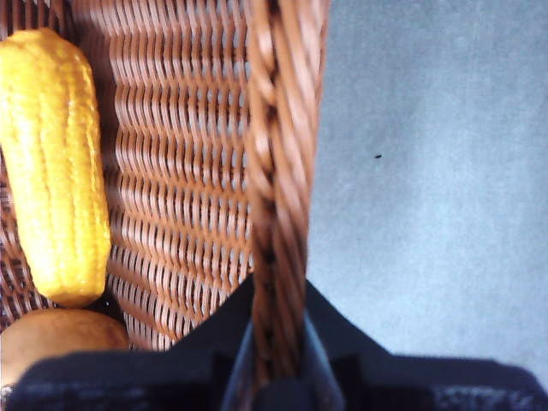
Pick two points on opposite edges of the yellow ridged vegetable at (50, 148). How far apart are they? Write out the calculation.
Real span ≈ 13.7 cm
Endpoints: (39, 29), (66, 306)
Apparent span = √((66 - 39)² + (306 - 29)²) = 278 px
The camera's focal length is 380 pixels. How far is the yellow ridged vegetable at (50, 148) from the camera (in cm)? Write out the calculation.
Depth = focal length × real span / apparent span = 380 × 13.7 / 278 = 18.7 cm
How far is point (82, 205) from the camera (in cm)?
19.1
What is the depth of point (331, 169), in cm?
32.0
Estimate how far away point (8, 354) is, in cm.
18.9
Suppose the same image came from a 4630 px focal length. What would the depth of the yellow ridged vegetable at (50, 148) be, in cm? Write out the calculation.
Depth = focal length × real span / apparent span = 4630 × 13.7 / 278 = 228.2 cm
